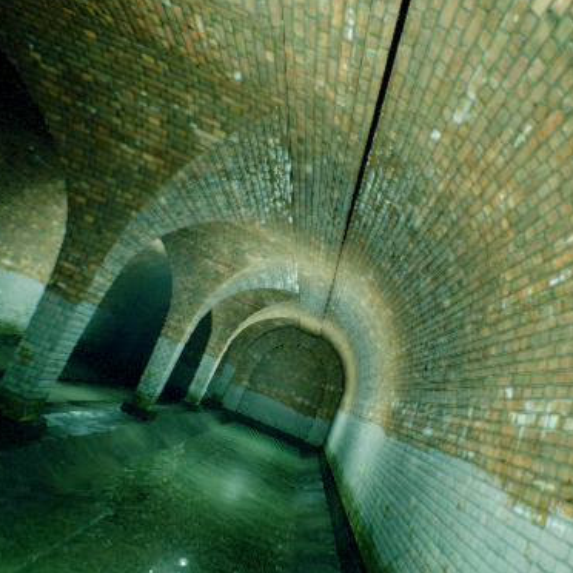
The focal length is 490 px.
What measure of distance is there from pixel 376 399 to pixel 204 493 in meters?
3.86

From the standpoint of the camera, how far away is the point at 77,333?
6.77 m

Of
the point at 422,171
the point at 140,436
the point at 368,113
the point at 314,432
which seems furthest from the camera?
the point at 314,432

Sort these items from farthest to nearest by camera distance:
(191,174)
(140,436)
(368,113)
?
(140,436) → (191,174) → (368,113)

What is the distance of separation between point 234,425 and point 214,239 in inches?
431

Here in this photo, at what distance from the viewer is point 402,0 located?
3066 mm

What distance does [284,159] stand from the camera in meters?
6.07

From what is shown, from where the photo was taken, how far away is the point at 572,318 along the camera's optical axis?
9.34 ft

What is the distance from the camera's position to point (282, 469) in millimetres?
14030

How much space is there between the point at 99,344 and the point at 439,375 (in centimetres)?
1682

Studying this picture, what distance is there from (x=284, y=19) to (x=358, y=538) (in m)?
6.36

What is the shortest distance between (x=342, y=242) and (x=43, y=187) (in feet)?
25.3

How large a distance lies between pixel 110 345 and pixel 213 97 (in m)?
17.3

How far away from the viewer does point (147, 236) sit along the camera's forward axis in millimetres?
7111

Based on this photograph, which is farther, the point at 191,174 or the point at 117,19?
the point at 191,174

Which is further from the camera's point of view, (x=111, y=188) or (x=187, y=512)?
(x=187, y=512)

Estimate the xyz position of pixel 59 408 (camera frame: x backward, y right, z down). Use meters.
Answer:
(-10.39, -4.58, 2.55)

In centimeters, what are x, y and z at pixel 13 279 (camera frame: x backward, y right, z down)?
(-1351, -694, -9)

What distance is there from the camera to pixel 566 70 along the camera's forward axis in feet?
8.33

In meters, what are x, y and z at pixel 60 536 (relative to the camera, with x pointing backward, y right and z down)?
(-4.97, -2.23, 2.52)

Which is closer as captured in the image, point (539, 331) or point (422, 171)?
point (539, 331)

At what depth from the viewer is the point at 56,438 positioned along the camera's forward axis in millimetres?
7025

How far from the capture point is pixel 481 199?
3.90 m
